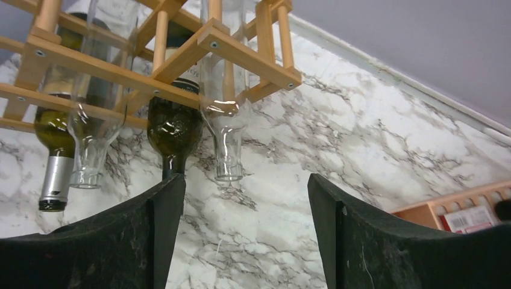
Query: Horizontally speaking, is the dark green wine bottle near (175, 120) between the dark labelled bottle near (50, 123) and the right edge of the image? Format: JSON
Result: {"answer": "yes"}
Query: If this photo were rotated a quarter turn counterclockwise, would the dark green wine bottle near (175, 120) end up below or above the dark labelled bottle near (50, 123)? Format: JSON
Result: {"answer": "above"}
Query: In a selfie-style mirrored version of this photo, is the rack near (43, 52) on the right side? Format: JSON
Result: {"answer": "yes"}
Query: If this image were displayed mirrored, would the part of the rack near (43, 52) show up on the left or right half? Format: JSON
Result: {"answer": "right"}
